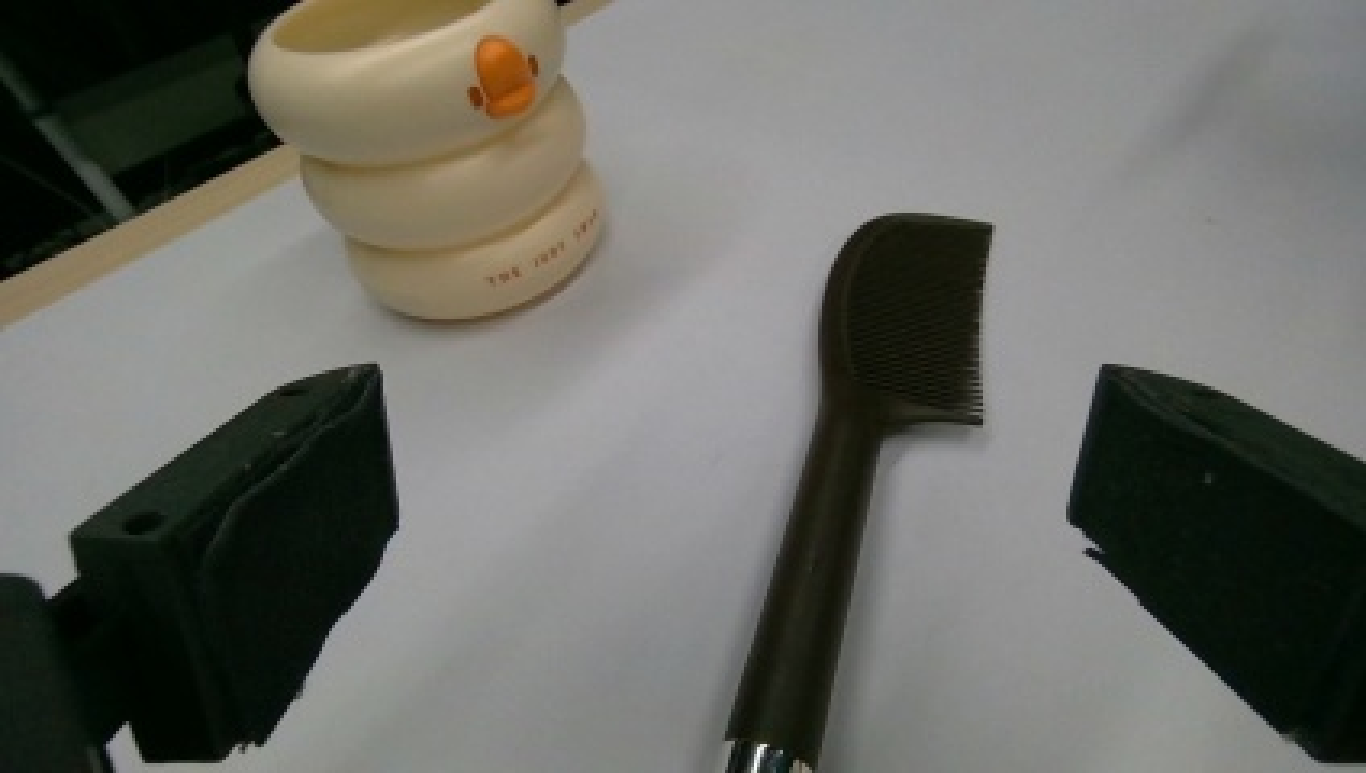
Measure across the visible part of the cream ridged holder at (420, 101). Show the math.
Physical size ≈ 9.4 cm
Edges: (304, 178), (581, 116)
Size in the image = √((581 - 304)² + (178 - 116)²) = 284 px
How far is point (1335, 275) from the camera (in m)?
0.225
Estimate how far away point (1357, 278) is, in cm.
22.3
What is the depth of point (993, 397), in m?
0.207
